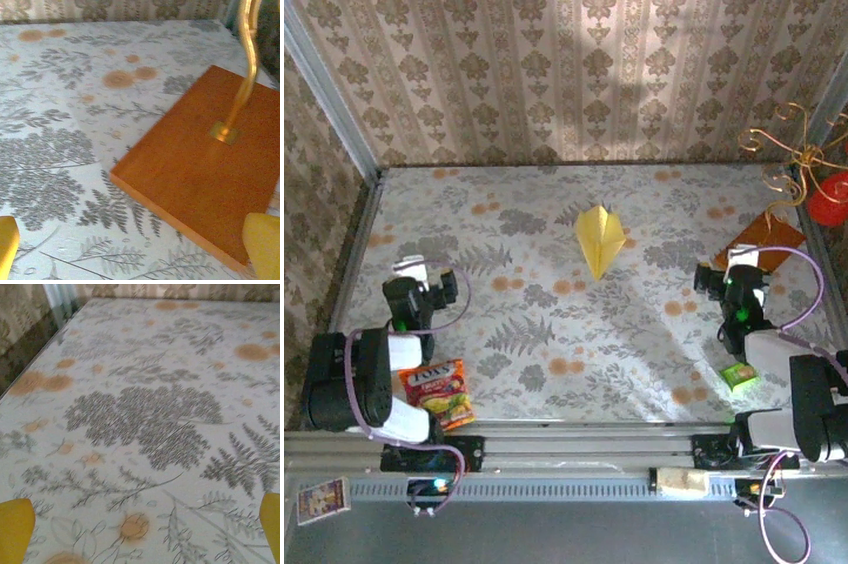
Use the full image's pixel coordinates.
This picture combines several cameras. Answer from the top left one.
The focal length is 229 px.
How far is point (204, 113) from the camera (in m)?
0.244
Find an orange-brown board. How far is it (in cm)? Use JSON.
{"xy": [214, 169], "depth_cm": 20.0}
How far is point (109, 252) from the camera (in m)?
0.170
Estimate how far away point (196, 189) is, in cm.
18.7
